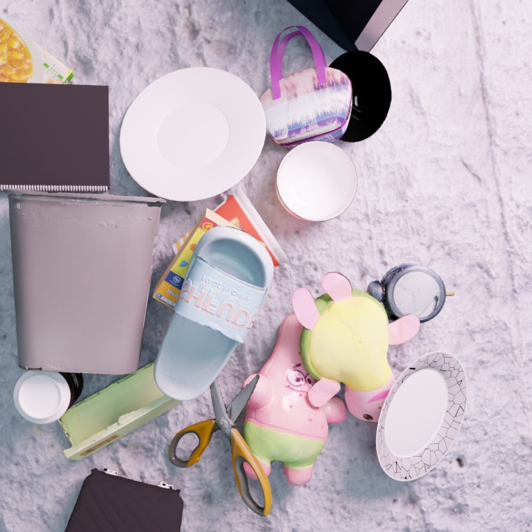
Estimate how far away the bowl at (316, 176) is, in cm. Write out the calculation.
Edge pixels: (275, 181), (357, 181)
Physical size ≈ 11.7 cm
Size in pixels = 357 - 275 = 82 px
Focal length ≈ 680 px
Distance = focal length × physical size / size in pixels = 680 × 11.7 / 82 = 97.0 cm
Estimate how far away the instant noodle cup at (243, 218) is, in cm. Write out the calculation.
Edge pixels: (172, 246), (281, 246)
Physical size ≈ 14.9 cm
Size in pixels = 281 - 172 = 109 px
Distance = focal length × physical size / size in pixels = 680 × 14.9 / 109 = 93.0 cm
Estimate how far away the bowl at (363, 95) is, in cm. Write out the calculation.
Edge pixels: (352, 50), (365, 139)
Physical size ≈ 12.7 cm
Size in pixels = √((365 - 352)² + (139 - 50)²) = 90 px
Distance = focal length × physical size / size in pixels = 680 × 12.7 / 90 = 96.0 cm
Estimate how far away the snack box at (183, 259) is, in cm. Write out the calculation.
Edge pixels: (224, 218), (155, 299)
Physical size ≈ 13.6 cm
Size in pixels = √((224 - 155)² + (299 - 218)²) = 106 px
Distance = focal length × physical size / size in pixels = 680 × 13.6 / 106 = 87.2 cm
